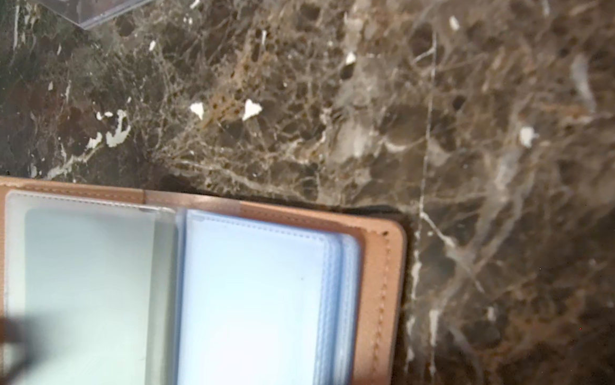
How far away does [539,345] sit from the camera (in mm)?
71

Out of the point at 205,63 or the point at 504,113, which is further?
the point at 205,63

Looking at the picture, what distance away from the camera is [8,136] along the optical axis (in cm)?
25.4

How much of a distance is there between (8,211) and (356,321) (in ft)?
0.408

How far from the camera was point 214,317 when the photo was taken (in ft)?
0.375

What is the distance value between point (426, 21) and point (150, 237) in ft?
0.350

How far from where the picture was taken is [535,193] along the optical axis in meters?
0.074

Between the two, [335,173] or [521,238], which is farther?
[335,173]

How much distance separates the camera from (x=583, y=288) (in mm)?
68

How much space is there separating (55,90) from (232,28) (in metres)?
0.141

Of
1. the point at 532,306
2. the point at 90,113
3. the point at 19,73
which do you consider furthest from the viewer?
the point at 19,73

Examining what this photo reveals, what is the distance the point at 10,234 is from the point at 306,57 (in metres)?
0.115

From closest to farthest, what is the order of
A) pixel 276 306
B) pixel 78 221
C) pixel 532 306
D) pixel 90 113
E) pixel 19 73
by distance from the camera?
pixel 532 306
pixel 276 306
pixel 78 221
pixel 90 113
pixel 19 73

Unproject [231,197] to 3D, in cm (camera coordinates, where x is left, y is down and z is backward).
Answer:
(2.7, 0.2, -12.8)

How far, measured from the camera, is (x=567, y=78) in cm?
7.3

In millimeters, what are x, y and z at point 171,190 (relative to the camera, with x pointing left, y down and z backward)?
(55, 0, -148)

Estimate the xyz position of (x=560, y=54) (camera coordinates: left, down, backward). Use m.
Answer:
(-0.052, -0.026, -0.074)

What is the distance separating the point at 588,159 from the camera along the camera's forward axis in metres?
0.070

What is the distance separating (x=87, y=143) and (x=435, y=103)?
176 mm

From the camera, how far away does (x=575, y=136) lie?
71 millimetres

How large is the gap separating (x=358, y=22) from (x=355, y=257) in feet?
0.198

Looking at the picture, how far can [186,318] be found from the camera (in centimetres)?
12.2

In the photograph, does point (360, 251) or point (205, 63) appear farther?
point (205, 63)
